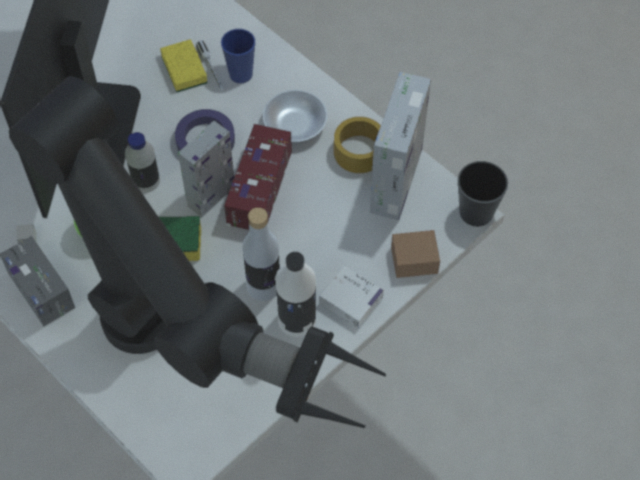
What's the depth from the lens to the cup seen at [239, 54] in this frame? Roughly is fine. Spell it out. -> Two hundred twenty-three centimetres
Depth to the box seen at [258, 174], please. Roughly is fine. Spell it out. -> Two hundred thirteen centimetres
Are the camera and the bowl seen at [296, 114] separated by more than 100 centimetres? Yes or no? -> Yes
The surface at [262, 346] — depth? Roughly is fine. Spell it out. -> One hundred sixty-three centimetres
